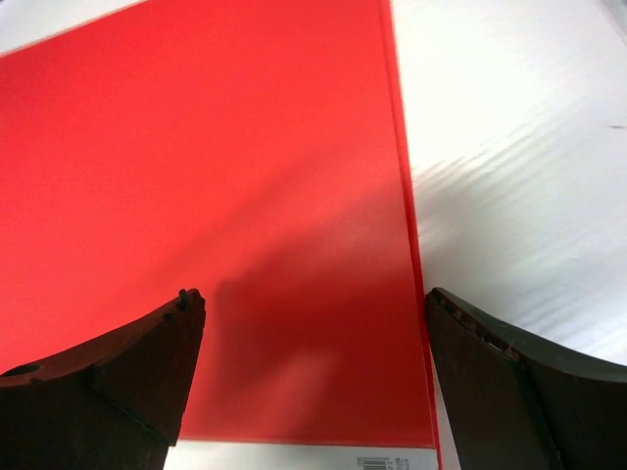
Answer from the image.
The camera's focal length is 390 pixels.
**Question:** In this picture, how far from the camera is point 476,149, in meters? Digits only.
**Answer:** 0.139

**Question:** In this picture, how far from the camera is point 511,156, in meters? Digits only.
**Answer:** 0.136

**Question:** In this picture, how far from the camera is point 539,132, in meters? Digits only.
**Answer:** 0.132

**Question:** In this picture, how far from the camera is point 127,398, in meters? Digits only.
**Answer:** 0.087

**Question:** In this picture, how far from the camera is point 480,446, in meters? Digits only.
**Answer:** 0.096

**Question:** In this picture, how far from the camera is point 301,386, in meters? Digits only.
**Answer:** 0.155

